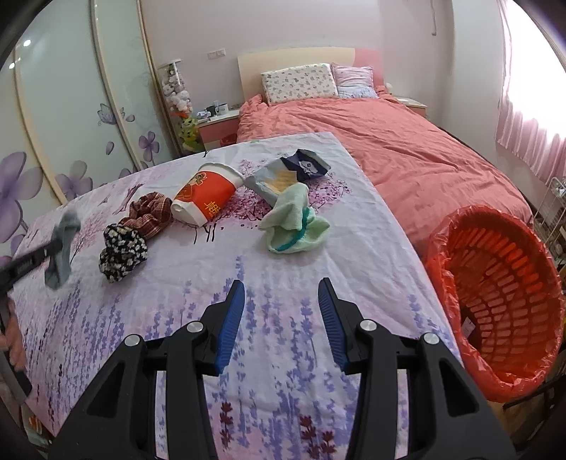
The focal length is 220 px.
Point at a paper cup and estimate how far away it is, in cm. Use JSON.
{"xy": [213, 185], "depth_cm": 25.5}
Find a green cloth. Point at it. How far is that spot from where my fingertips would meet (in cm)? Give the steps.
Where the fingertips would meet: pixel (284, 290), depth ≈ 12.9 cm
Green cloth: pixel (292, 225), depth ≈ 21.3 cm
Ahead = object depth - fingertip depth = 21.3 - 12.9 = 8.4 cm
Right of the fingertips ≈ 0.8 cm
Down from the fingertips ≈ -4.1 cm
Distance = √(ahead² + right² + down²) = √(8.4² + 0.8² + (-4.1)²) = 9.4 cm
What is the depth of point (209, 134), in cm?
178.1
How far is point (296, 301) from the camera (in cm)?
17.7
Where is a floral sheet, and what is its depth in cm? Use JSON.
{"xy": [282, 400], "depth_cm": 12.0}
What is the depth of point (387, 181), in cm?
70.8
